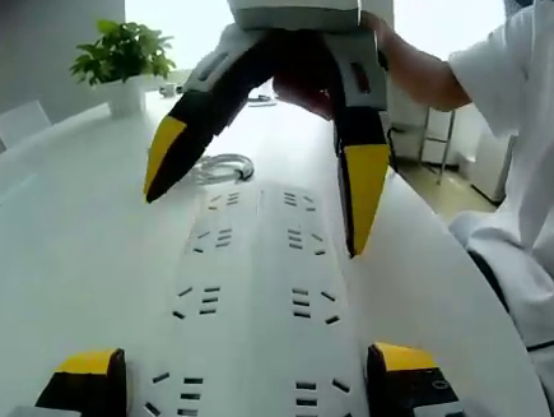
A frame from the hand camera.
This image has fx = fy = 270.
Question: Camera-to-wide white power strip near (255, 318) range? Don't use digits.
Answer: eleven centimetres

Question: What distance is the potted plant near (124, 55) from the camera at? Don't use digits.
Answer: sixty-four centimetres

Question: Compute the depth of the surface at (68, 184) in camera coordinates. Don't use digits.
Answer: twenty-nine centimetres

Question: Quick one: depth of the white desk near (12, 253)? Don't use digits.
Answer: sixteen centimetres

Question: I'm wondering how far the surface at (150, 35) is from the white desk near (12, 253). Don't use digits.
Answer: eighty-three centimetres

Question: depth of the surface at (150, 35)
Don't use digits.
Answer: sixty-nine centimetres

Question: How far back from the lens is the surface at (153, 65)? Don't use digits.
Answer: seventy-two centimetres

